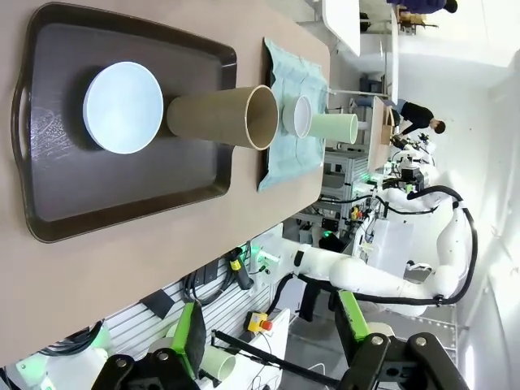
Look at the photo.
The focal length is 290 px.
### What's the camera depth reading for the dark tray at (80, 187)? Answer in cm. Reply in plain English.
I'd say 33.8 centimeters.

### Tell me how wide the tan cup at (239, 117) is. Answer in cm. Reply in plain English.
Something like 7.2 centimeters.

### Any idea how far the tan cup at (239, 117) is from the dark tray at (80, 187)? Answer in cm. Reply in plain English.
Around 22.8 centimeters, point to point.

